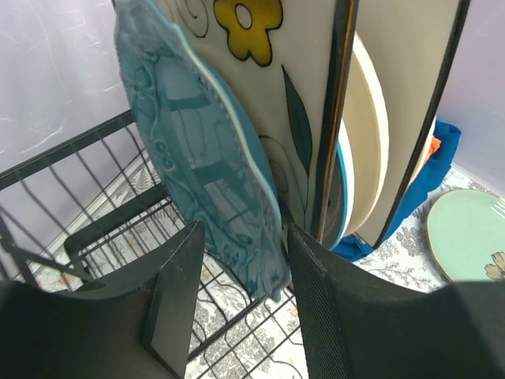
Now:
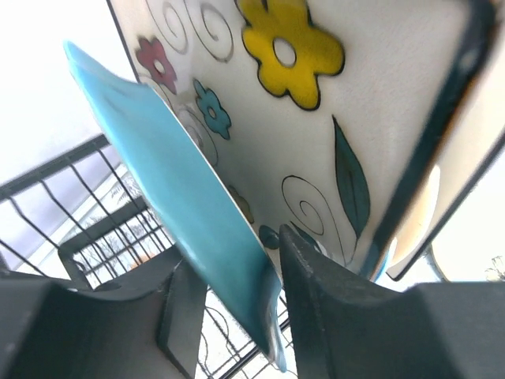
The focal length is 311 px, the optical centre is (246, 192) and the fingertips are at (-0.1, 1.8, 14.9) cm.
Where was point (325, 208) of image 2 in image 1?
[286, 161]
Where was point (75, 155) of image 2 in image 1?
[80, 139]
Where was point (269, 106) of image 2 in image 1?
[238, 72]
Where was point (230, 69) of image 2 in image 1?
[207, 43]
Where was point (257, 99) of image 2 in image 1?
[229, 67]
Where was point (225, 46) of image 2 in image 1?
[202, 22]
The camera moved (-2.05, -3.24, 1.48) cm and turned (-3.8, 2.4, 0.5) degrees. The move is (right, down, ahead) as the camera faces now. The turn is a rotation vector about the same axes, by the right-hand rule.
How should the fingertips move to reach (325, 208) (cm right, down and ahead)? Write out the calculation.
In image 1: (286, 161)
Lens distortion: small
Corrected for the turn = (286, 161) rotated by (3.8, -2.4, -0.5) degrees = (273, 140)
Shift in y = 140 - 208 = -68 px
Pixels from centre = 140 - 192 = -52 px
Depth = (focal length * move down - pixels from centre * move ahead) / shift = (311 * (-3.24) - (-52) * 1.48) / (-68) = (-1007.64 - (-76.96)) / (-68) = -930.68 / (-68) = 13.7 cm
Right of the camera = (x - centre x) * depth / focal length = (325 - 246) * 13.7 / 311 = 3.5 cm
Down from the camera = (y - centre y) * depth / focal length = (208 - 192) * 13.7 / 311 = 0.7 cm
From the fingertips = (right, down, depth) - fingertips = (3.5, 0.7, 13.7) - (-0.1, 1.8, 14.9) = (3.6, -1.1, -1.2) cm
Between the fingers? maybe
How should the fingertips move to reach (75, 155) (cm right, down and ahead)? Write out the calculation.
In image 1: (80, 139)
Lens distortion: small
Corrected for the turn = (80, 139) rotated by (3.8, -2.4, -0.5) degrees = (60, 118)
Shift in y = 118 - 155 = -37 px
Pixels from centre = 118 - 192 = -74 px
Depth = (focal length * move down - pixels from centre * move ahead) / shift = (311 * (-3.24) - (-74) * 1.48) / (-37) = (-1007.64 - (-109.52)) / (-37) = -898.12 / (-37) = 24.3 cm
Right of the camera = (x - centre x) * depth / focal length = (75 - 246) * 24.3 / 311 = -13.4 cm
Down from the camera = (y - centre y) * depth / focal length = (155 - 192) * 24.3 / 311 = -2.9 cm
From the fingertips = (right, down, depth) - fingertips = (-13.4, -2.9, 24.3) - (-0.1, 1.8, 14.9) = (-13.3, -4.7, 9.4) cm
Between the fingers? no
